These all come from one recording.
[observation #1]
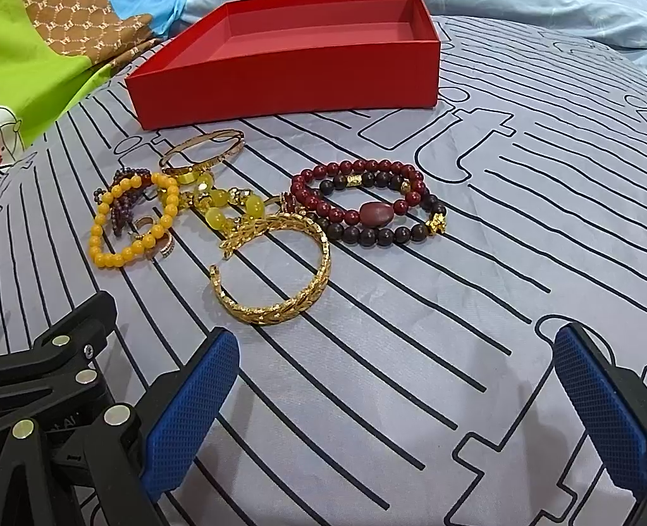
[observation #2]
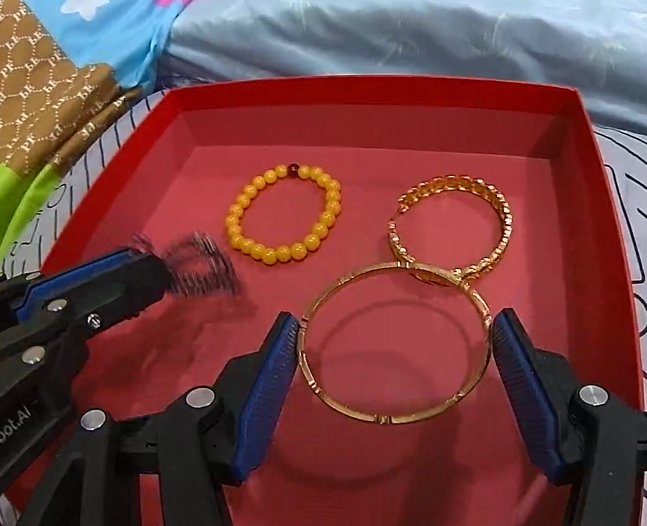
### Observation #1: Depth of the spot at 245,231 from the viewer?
~19.8 centimeters.

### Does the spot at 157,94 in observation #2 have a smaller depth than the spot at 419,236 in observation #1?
No.

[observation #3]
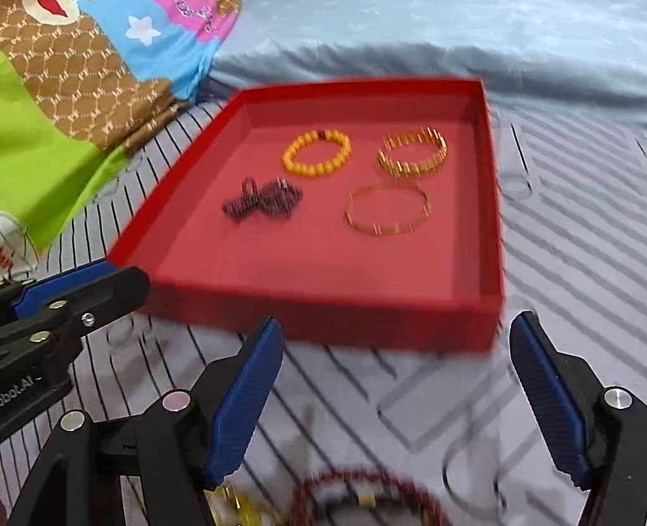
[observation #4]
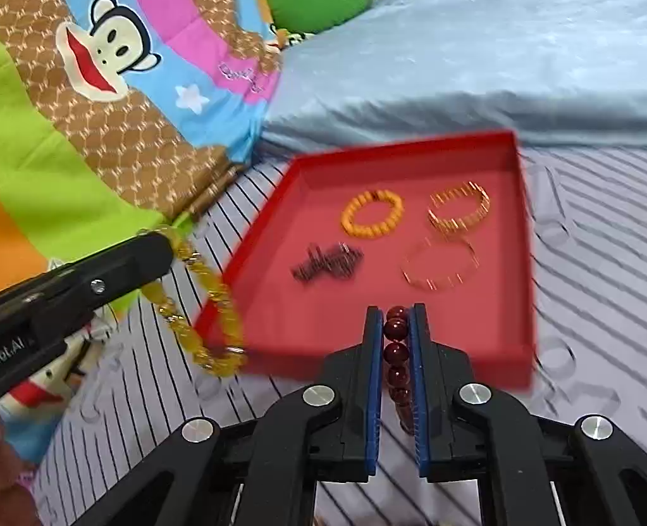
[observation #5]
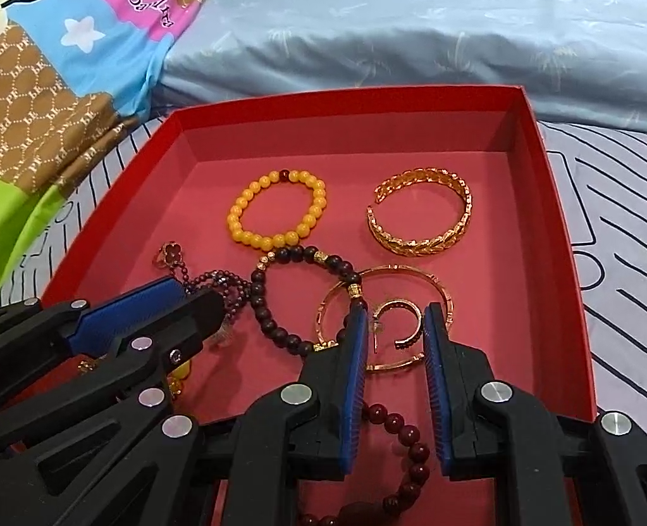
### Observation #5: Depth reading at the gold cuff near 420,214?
~20.5 centimeters.

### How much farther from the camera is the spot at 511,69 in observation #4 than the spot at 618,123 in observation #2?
20.3 centimeters.

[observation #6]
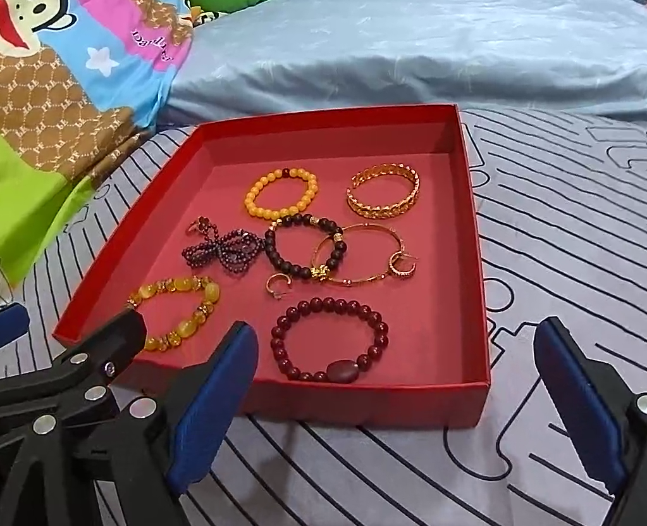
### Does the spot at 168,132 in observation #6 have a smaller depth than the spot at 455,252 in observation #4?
No.

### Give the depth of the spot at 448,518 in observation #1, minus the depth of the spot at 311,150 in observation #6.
-24.5 centimeters.

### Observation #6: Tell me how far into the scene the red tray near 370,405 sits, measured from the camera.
~16.0 centimeters.

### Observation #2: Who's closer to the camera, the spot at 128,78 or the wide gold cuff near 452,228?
The wide gold cuff near 452,228.

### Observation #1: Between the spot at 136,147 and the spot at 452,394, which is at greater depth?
The spot at 136,147.

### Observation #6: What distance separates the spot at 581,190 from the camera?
~25.5 centimeters.

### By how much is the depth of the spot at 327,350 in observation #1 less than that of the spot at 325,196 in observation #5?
7.6 centimeters.

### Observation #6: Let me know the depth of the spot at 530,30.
~46.9 centimeters.

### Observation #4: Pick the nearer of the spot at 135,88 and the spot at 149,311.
The spot at 149,311.

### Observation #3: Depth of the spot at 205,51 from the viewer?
~51.7 centimeters.

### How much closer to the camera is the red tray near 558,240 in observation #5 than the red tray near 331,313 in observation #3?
5.8 centimeters.

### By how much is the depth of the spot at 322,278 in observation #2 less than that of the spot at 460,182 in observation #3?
10.2 centimeters.

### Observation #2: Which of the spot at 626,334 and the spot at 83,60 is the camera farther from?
The spot at 83,60.

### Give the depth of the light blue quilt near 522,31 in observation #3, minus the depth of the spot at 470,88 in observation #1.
12.8 centimeters.

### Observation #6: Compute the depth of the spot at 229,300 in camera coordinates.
~25.5 centimeters.

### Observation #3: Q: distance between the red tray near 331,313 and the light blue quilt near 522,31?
~46.6 centimeters.

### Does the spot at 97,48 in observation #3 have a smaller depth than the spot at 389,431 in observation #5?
No.

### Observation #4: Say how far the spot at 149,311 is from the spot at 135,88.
~34.9 centimeters.

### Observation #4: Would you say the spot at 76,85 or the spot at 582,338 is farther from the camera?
The spot at 76,85.

